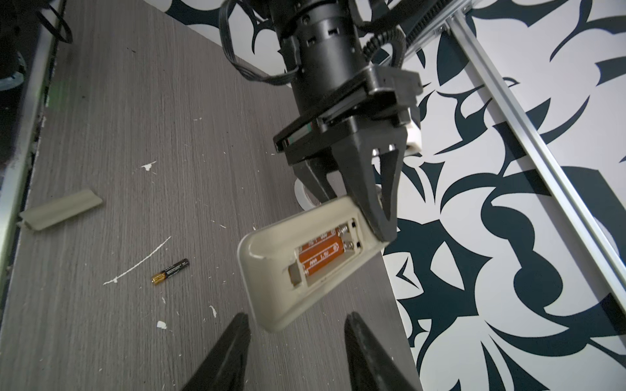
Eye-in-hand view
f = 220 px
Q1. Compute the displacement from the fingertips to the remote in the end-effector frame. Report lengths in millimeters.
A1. 5 mm to the right, 1 mm up, 33 mm forward.

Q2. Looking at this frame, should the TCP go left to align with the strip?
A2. Yes.

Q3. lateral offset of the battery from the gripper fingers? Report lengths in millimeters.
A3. 155 mm to the left.

